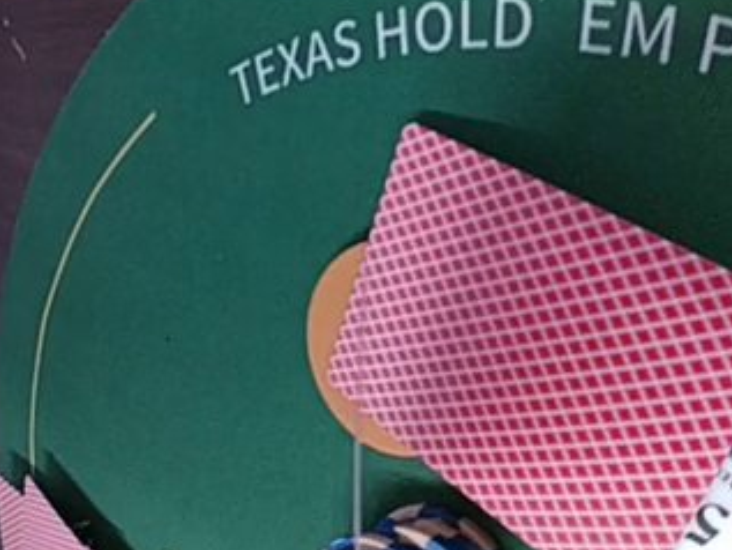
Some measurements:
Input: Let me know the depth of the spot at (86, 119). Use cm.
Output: 24.6 centimeters
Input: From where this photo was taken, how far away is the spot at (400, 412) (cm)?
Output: 16.4 centimeters
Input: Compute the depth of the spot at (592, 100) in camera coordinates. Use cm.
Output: 13.8 centimeters
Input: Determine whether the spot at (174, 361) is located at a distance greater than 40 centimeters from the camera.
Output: no
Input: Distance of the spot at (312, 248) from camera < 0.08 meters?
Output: no
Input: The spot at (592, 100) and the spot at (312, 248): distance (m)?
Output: 0.078 meters
